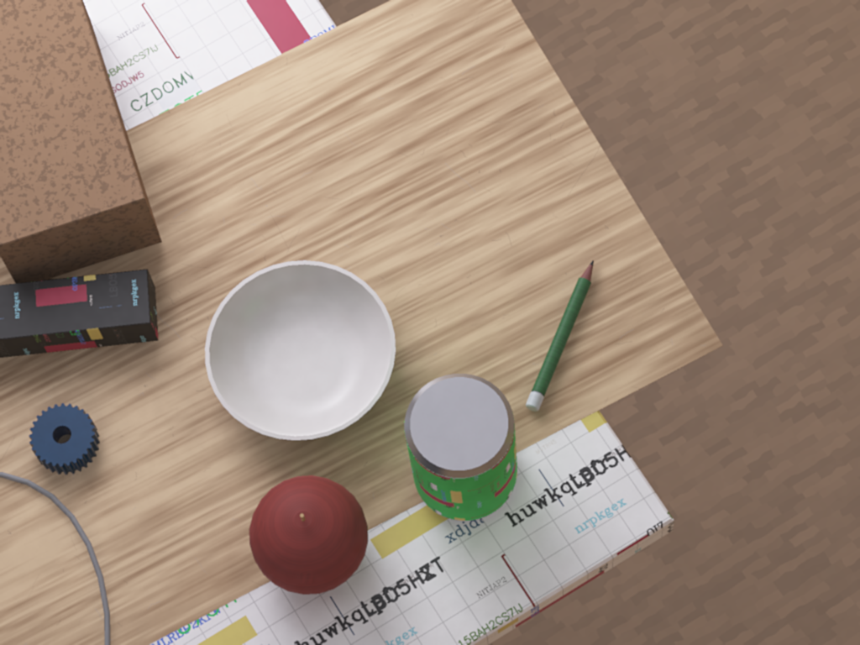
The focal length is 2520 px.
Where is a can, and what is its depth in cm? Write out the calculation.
Location: (462, 446)
Edge pixels: (408, 450), (515, 443)
Size in pixels = √((515 − 408)² + (450 − 443)²) = 107 px
Physical size ≈ 7.1 cm
Depth = focal length × physical size / size in pixels = 2520 × 7.1 / 107 = 167.2 cm
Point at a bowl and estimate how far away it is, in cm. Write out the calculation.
Location: (300, 350)
Edge pixels: (205, 350), (395, 350)
Size in pixels = 395 − 205 = 190 px
Physical size ≈ 13.6 cm
Depth = focal length × physical size / size in pixels = 2520 × 13.6 / 190 = 180.4 cm
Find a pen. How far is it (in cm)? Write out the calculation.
Location: (559, 340)
Edge pixels: (530, 410), (593, 260)
Size in pixels = √((593 − 530)² + (410 − 260)²) = 163 px
Physical size ≈ 12.4 cm
Depth = focal length × physical size / size in pixels = 2520 × 12.4 / 163 = 191.7 cm
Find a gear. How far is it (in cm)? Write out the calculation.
Location: (69, 450)
Edge pixels: (37, 456), (93, 420)
Size in pixels = √((93 − 37)² + (456 − 420)²) = 67 px
Physical size ≈ 4.7 cm
Depth = focal length × physical size / size in pixels = 2520 × 4.7 / 67 = 176.8 cm
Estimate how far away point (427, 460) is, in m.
1.679
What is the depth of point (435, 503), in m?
1.753
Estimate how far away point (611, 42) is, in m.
2.696
